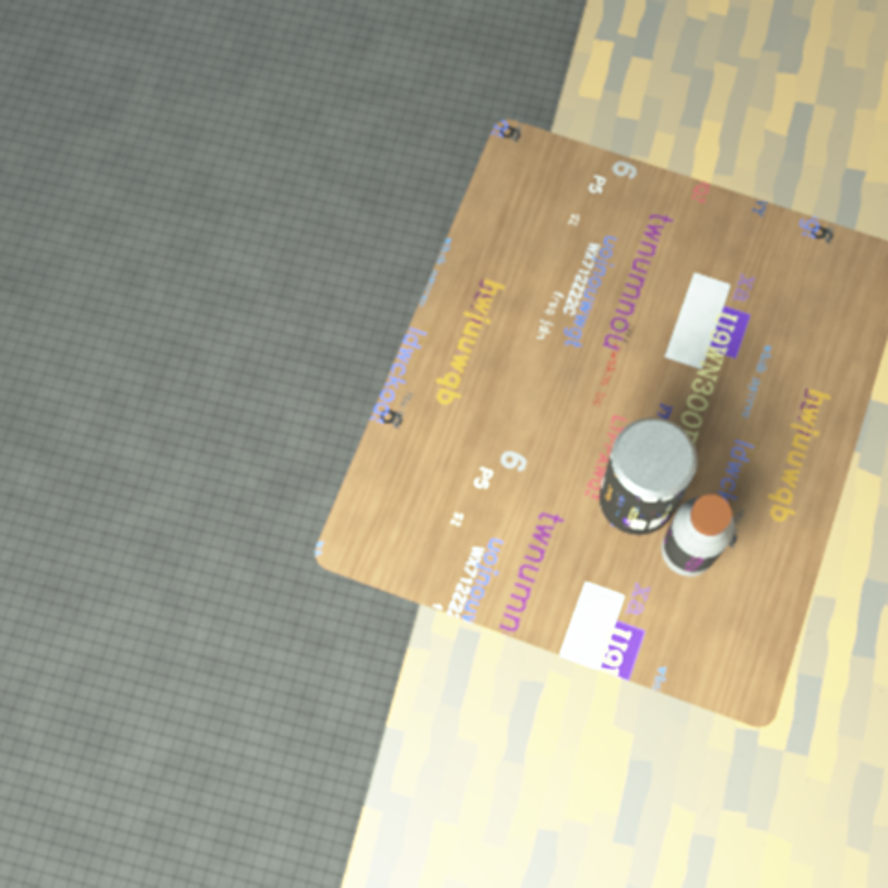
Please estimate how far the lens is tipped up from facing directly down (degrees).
18
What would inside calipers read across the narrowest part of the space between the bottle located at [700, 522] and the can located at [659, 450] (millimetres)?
5
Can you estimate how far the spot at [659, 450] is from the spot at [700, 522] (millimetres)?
63
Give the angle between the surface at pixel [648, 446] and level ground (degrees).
0
